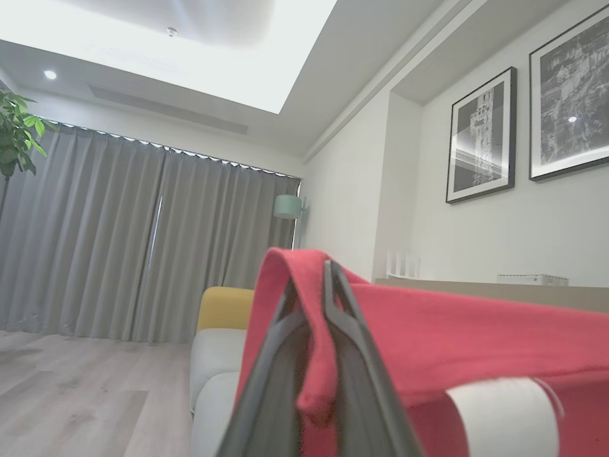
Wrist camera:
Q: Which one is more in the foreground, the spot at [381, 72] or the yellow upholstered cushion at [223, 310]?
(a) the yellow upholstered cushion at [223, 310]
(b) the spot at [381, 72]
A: b
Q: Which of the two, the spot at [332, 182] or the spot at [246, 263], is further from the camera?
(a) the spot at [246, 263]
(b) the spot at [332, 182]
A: a
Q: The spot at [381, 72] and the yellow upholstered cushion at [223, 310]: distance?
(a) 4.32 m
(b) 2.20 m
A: b
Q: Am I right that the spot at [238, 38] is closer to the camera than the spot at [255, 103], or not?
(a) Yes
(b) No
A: a
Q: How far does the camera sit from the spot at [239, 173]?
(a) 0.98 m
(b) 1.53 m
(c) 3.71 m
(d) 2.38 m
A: c
